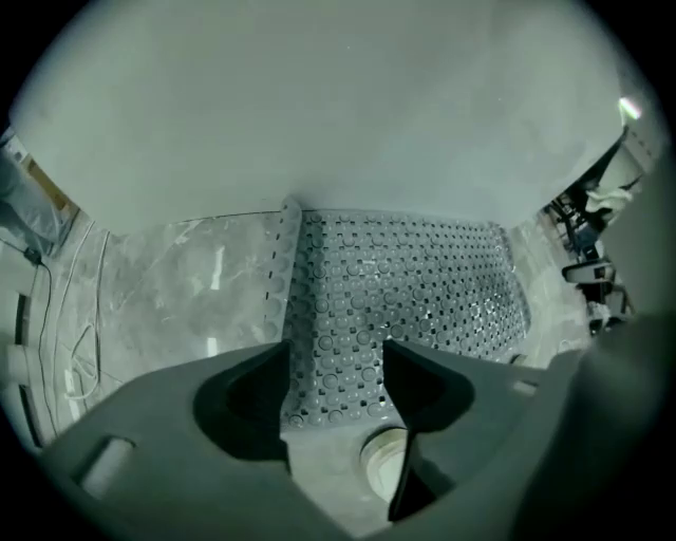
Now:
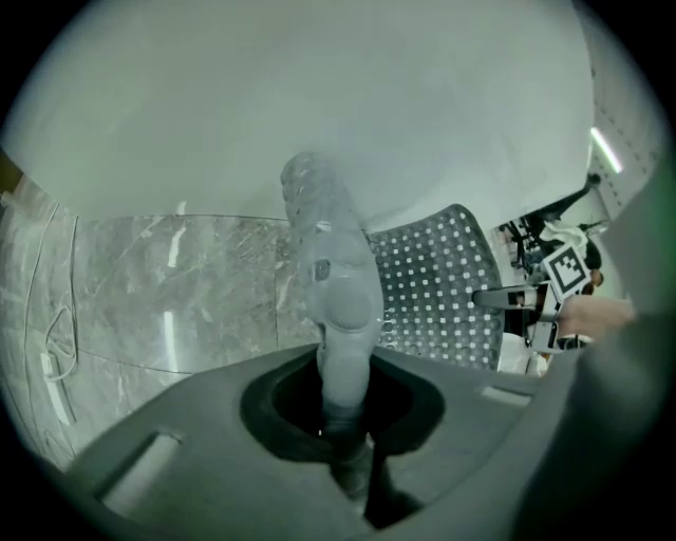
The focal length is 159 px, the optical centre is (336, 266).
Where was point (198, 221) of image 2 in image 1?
[243, 220]
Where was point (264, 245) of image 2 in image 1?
[328, 240]
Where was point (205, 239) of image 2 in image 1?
[253, 238]
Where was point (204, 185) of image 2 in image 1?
[253, 166]
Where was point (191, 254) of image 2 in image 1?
[237, 257]
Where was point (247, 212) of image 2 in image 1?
[303, 204]
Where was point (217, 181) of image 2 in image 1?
[270, 158]
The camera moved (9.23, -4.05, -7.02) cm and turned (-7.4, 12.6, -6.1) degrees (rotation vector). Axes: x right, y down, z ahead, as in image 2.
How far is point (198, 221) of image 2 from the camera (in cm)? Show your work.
In image 1: (243, 220)
Lens distortion: too large to triangulate
Estimated depth ≈ 28.9 cm
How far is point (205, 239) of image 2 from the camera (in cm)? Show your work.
In image 1: (253, 238)
Lens distortion: too large to triangulate
Estimated depth ≈ 28.9 cm
